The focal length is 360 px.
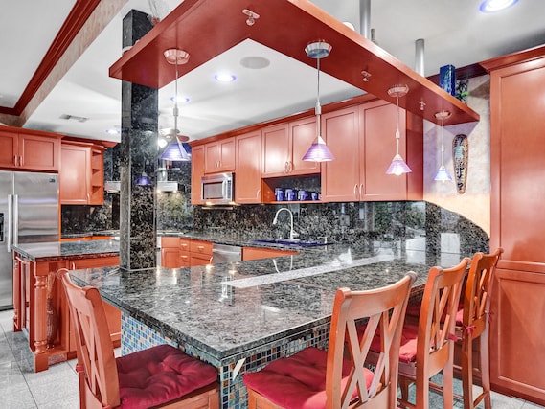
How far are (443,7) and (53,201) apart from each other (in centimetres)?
495

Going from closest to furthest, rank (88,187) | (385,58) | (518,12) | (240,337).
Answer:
1. (240,337)
2. (385,58)
3. (518,12)
4. (88,187)

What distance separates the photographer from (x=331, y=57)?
1760 mm

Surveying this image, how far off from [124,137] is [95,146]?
3978mm

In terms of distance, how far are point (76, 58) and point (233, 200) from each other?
2568mm

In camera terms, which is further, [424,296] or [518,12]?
[518,12]

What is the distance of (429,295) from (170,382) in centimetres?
97

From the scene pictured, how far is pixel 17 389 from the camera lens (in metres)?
2.47

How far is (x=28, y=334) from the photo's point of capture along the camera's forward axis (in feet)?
10.2

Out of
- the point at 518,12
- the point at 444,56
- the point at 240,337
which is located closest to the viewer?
the point at 240,337

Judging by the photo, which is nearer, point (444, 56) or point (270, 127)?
point (444, 56)

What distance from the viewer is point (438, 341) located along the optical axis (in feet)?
5.12

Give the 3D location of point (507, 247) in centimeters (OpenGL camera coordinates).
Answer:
(162, -30, -248)

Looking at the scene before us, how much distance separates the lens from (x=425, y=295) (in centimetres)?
136

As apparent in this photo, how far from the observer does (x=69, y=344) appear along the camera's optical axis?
2907 mm

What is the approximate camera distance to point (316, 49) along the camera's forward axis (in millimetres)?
1594

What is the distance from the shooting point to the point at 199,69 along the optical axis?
291cm

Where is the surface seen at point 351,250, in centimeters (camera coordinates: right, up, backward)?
(72, -42, -324)

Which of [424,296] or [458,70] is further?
[458,70]

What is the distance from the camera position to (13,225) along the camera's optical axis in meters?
4.43

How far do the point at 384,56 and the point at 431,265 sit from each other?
53.0 inches

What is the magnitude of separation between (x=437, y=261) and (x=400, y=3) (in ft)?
5.54

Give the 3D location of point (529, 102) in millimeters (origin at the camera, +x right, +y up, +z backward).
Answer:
(1709, 676, -2397)
